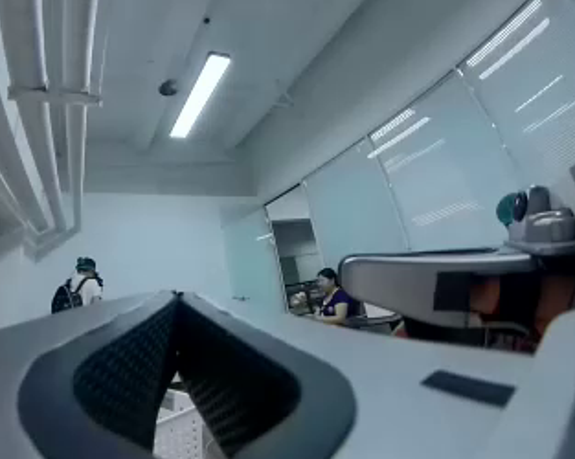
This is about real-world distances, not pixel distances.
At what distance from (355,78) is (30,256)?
409.8 centimetres

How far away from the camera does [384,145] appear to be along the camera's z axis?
2872 millimetres

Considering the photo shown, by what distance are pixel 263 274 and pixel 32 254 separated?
2954 mm

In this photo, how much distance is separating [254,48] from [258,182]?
6.798 ft

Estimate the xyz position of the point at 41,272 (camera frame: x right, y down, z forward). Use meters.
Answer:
(-2.628, 0.654, 2.329)

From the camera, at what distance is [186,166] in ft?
12.291

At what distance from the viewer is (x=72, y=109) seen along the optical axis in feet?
2.994

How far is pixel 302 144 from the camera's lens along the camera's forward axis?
3.544 metres

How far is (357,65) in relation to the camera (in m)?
2.819

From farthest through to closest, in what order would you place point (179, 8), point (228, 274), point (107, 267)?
1. point (228, 274)
2. point (107, 267)
3. point (179, 8)

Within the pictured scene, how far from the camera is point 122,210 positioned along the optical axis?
3.057 metres

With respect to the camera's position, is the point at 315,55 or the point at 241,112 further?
the point at 241,112

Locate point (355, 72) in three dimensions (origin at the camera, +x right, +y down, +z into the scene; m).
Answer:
(0.839, -1.635, 2.855)

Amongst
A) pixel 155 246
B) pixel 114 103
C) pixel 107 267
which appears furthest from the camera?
pixel 155 246

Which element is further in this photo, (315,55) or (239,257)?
(239,257)

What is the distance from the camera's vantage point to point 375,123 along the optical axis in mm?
2844

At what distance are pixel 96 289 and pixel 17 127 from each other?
61.75 inches

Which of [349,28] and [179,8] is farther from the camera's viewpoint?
[349,28]

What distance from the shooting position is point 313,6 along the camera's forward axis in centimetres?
225.7

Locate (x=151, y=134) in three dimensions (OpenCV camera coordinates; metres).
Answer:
(-1.686, -1.191, 3.095)

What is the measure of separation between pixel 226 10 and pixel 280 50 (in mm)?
846

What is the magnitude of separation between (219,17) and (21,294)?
3.040 meters

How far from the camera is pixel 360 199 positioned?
3.153 metres
